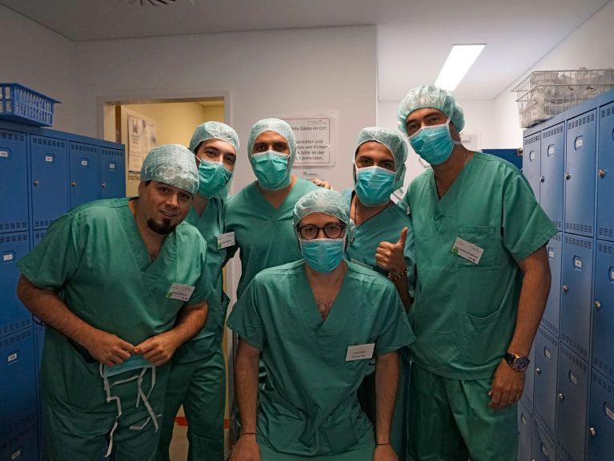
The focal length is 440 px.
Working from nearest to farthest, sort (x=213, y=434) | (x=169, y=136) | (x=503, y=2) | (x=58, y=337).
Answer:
(x=58, y=337), (x=213, y=434), (x=503, y=2), (x=169, y=136)

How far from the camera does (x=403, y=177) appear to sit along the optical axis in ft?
6.73

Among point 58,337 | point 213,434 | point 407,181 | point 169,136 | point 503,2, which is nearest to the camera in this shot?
point 58,337

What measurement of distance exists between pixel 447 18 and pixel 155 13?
82.7 inches

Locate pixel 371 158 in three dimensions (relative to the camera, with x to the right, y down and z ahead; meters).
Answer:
(0.28, -0.31, 1.94)

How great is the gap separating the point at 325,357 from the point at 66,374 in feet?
3.02

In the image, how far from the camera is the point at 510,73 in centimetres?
480

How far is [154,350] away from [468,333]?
1152 millimetres

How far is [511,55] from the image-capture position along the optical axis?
418 centimetres

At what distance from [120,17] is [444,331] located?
3040 millimetres

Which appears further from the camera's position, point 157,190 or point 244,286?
point 244,286

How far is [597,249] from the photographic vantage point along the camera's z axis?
6.57ft

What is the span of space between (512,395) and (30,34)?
3.82m

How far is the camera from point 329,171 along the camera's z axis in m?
3.50

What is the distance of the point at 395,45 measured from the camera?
3.87 metres

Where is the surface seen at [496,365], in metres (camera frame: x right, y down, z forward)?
(0.71, 0.50, 1.65)

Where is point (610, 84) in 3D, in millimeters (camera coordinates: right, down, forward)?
(1667, -800, 2441)

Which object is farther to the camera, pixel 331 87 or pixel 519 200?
pixel 331 87

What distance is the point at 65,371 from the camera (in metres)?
1.57

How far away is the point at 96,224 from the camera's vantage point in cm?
158

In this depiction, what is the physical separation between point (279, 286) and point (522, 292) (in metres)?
0.89

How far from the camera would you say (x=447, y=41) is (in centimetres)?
378

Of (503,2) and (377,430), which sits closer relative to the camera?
(377,430)
